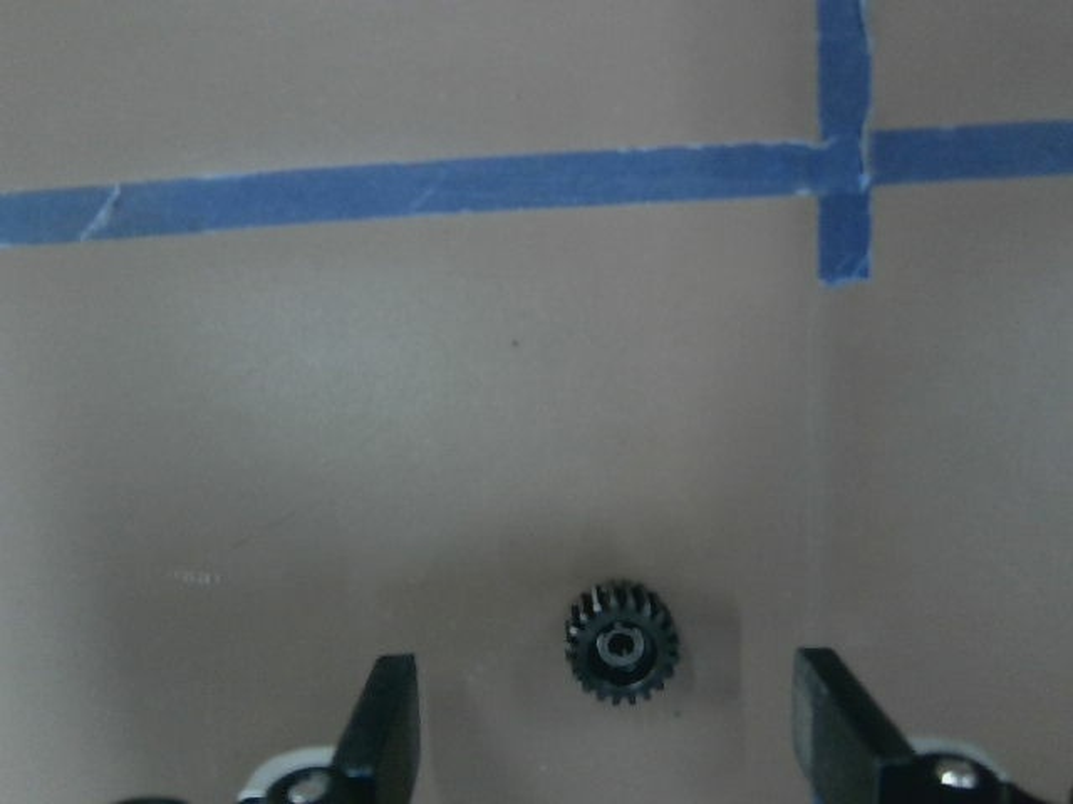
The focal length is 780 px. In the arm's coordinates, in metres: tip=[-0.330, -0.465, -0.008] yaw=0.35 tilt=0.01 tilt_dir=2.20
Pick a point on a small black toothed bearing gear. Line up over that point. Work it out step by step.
Small black toothed bearing gear: pixel (621, 627)
Going straight down, the gripper lands at: (601, 683)
Offset right in the image ≈ 0.003 m
Offset up in the image ≈ 0.015 m
Image right, in the arm's axes = (cos(yaw), sin(yaw)) = (cos(0.35), sin(0.35)) = (0.939, 0.343)
Image up, in the arm's axes = (-sin(yaw), cos(yaw)) = (-0.343, 0.939)
Move = offset right × image right + offset up × image up = 0.003 × (0.939, 0.343) + 0.015 × (-0.343, 0.939) = (-0.002, 0.015) m
New position = tip + move = (-0.330, -0.465) + (-0.002, 0.015) = (-0.332, -0.450) m
Distance to move = √((-0.002)² + 0.015²) = 0.015 m
Lined up to begin with (within 0.02 m)? 0.015 < 0.02, so yes
